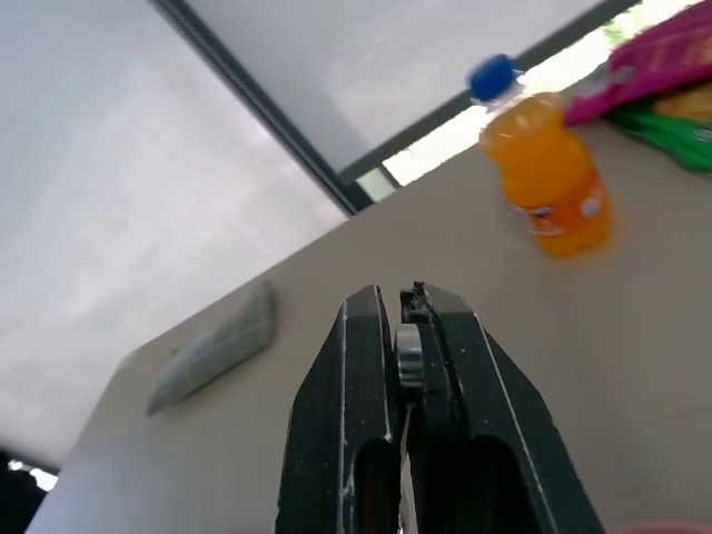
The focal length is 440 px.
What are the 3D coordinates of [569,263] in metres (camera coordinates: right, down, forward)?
(0.174, -0.003, 0.346)

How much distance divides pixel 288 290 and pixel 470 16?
0.490 metres

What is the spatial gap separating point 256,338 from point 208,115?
46.2cm

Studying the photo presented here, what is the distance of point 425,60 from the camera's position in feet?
2.287

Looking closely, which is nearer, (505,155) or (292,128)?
(505,155)

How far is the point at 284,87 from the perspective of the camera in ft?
2.426

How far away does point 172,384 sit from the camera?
1.987 feet

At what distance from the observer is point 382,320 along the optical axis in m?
0.076

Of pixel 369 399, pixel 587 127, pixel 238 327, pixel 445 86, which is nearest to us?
pixel 369 399

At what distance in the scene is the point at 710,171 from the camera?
0.315 m

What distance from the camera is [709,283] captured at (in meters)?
0.267

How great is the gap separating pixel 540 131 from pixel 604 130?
0.189 metres

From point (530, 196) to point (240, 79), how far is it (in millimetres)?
581

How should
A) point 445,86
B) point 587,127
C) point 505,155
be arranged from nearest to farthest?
point 505,155 < point 587,127 < point 445,86

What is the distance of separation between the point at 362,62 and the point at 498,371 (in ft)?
2.393

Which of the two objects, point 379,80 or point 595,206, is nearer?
point 595,206

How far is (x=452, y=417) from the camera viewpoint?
0.201ft

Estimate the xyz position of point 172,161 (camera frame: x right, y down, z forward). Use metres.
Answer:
(-0.345, -0.206, 0.851)

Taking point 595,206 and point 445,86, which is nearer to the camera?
point 595,206

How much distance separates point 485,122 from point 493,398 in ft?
0.886

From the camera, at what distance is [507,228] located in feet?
1.364

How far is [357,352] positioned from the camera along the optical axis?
0.069m

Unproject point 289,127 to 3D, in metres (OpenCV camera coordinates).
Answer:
(-0.106, -0.247, 0.773)
